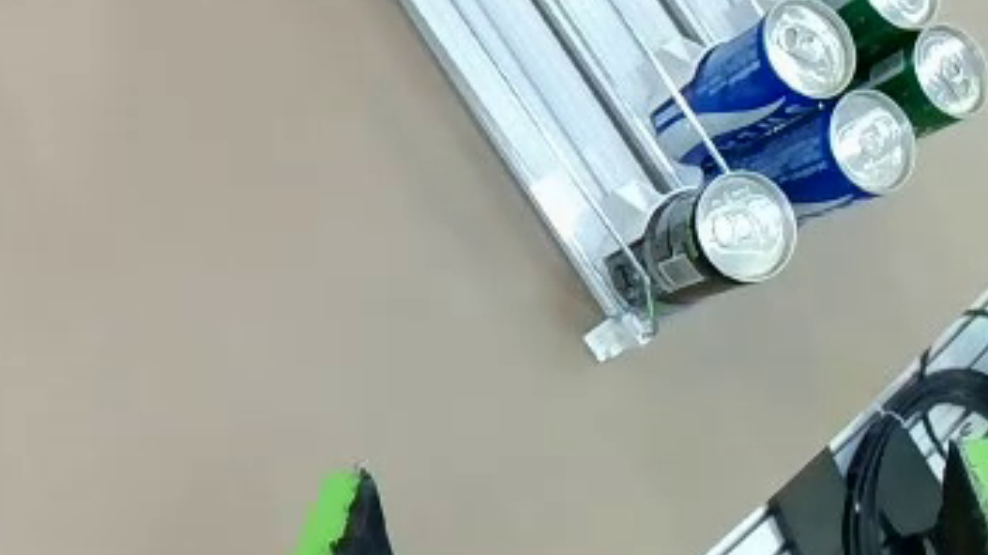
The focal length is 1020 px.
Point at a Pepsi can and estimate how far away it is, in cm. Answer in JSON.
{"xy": [778, 71], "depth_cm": 47.0}
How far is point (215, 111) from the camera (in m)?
0.509
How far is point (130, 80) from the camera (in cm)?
49.7
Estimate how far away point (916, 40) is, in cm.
50.2
